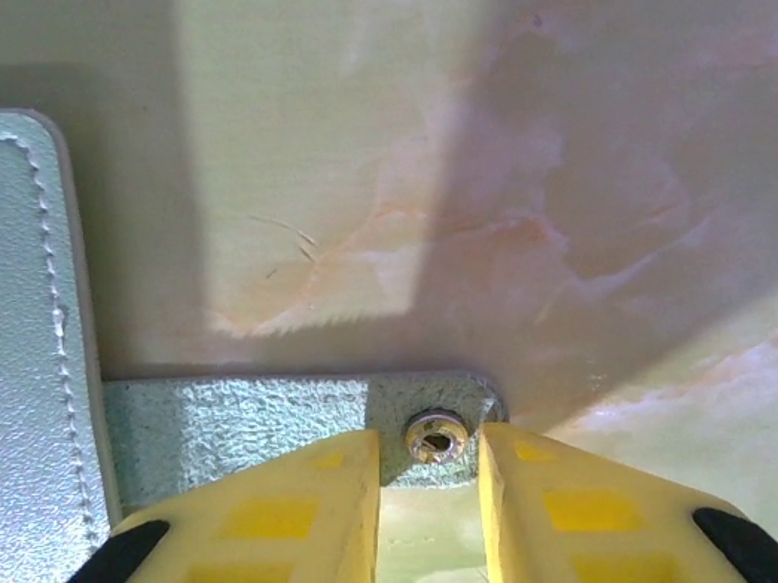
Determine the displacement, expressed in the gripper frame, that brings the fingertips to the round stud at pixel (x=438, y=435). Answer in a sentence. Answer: In the tool frame, the round stud at pixel (x=438, y=435) is offset from the fingertips by 0.001 m right, 0.003 m up and 0.001 m forward.
